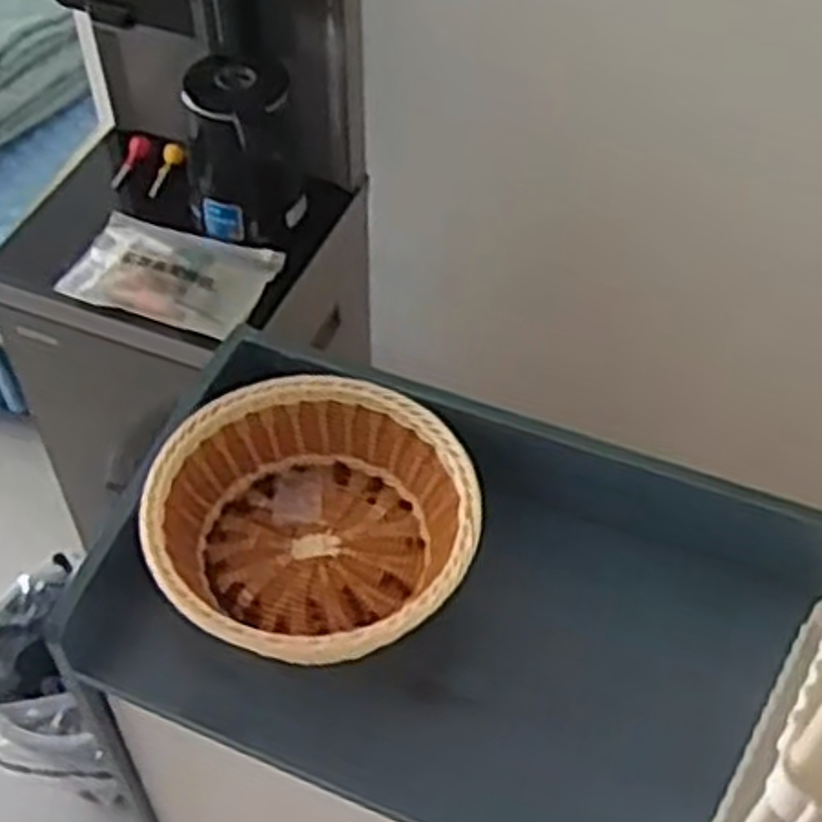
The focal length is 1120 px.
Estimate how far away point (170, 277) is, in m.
1.155
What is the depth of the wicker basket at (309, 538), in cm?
83.5
